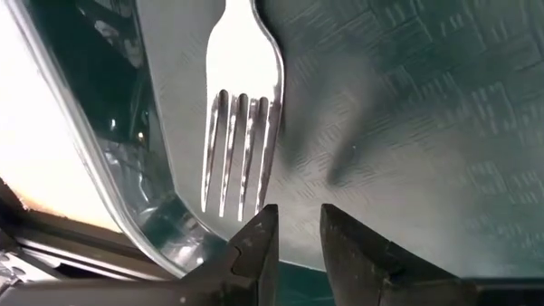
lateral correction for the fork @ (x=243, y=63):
Left by 21mm
